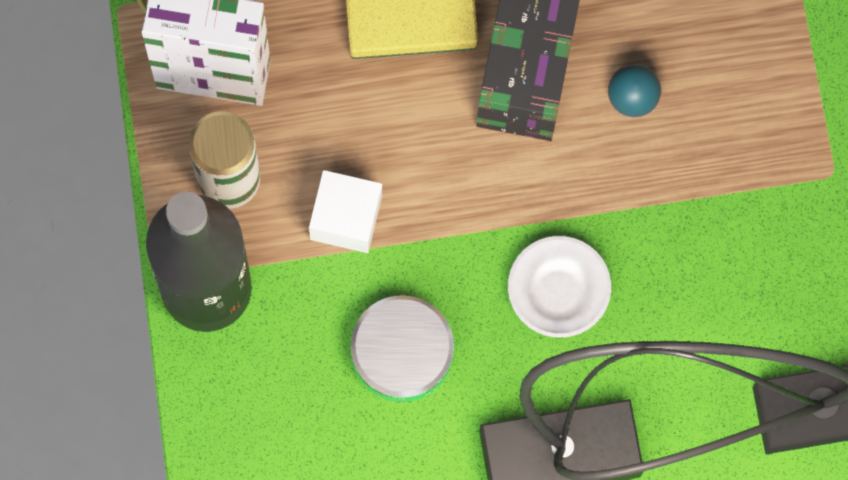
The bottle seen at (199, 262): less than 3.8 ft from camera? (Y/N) N
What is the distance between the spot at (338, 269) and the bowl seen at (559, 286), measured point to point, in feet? 0.6 ft
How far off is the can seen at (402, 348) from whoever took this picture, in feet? 9.3 ft
